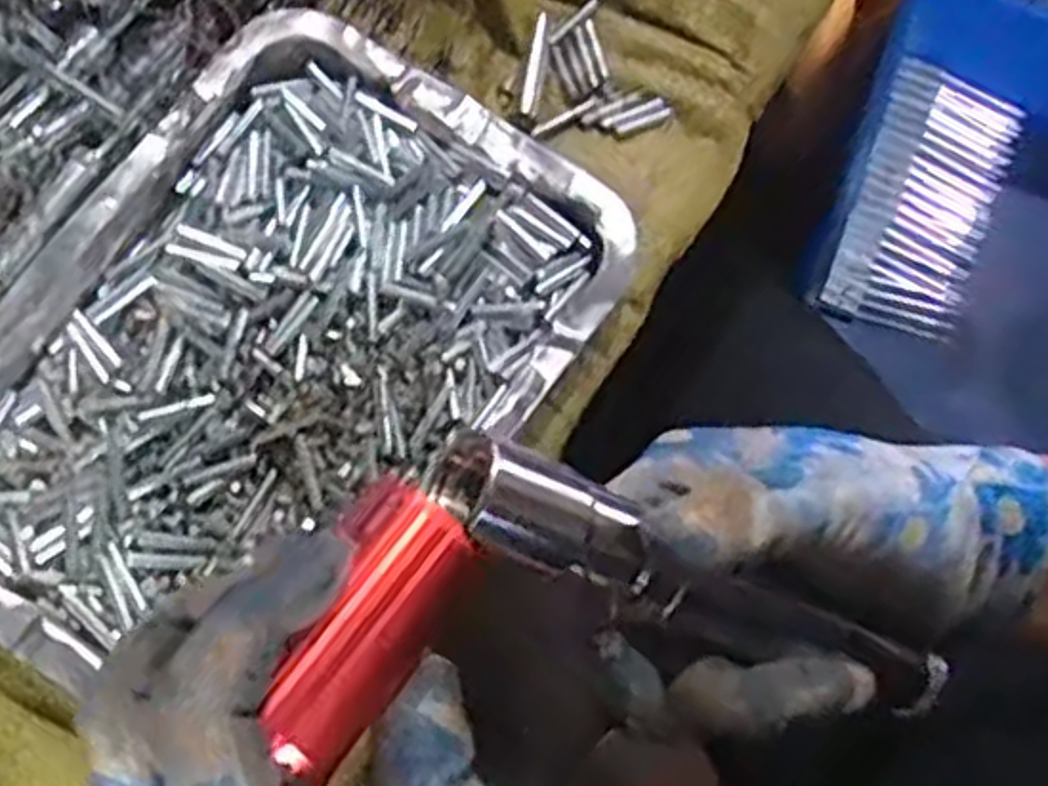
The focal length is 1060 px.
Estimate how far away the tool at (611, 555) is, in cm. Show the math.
Edge pixels: (427, 469), (936, 702)
Physical span across the view ≈ 14.6 cm
Apparent span = √((936 − 427)² + (702 − 469)²) = 560 px
Depth = focal length × physical span / apparent span = 1060 × 14.6 / 560 = 27.6 cm
